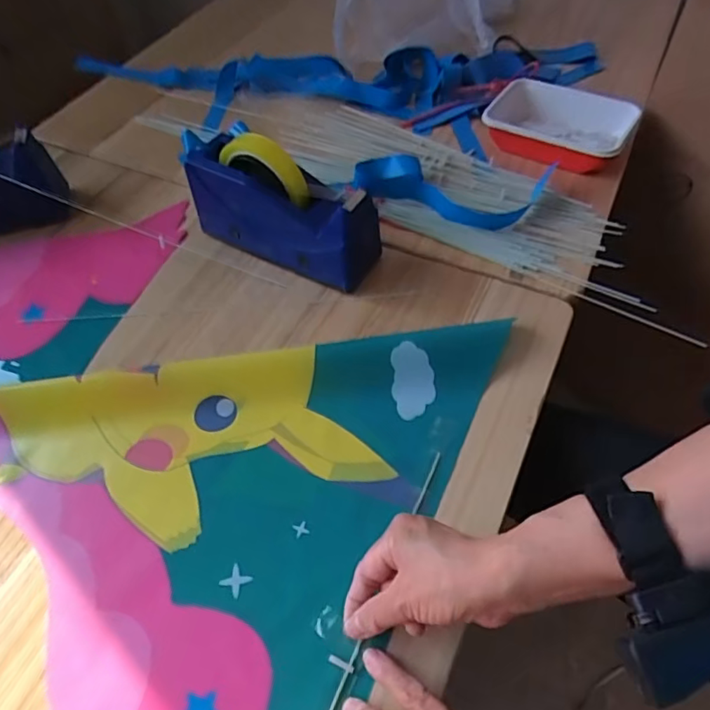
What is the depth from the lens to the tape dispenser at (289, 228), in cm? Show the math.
Opposite edges: (183, 167), (381, 254)
Real size across the line of sight ~ 22.6 cm
Size in pixels = sqrt((381 - 183)**2 + (254 - 167)**2) = 216 px
Focal length ~ 550 px
Distance from the camera = focal length * real size / size in pixels = 550 * 22.6 / 216 = 57.5 cm
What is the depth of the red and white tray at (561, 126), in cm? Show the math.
Opposite edges: (485, 108), (627, 142)
Real size across the line of sight ~ 18.2 cm
Size in pixels = sqrt((627 - 485)**2 + (142 - 108)**2) = 146 px
Distance from the camera = focal length * real size / size in pixels = 550 * 18.2 / 146 = 68.6 cm
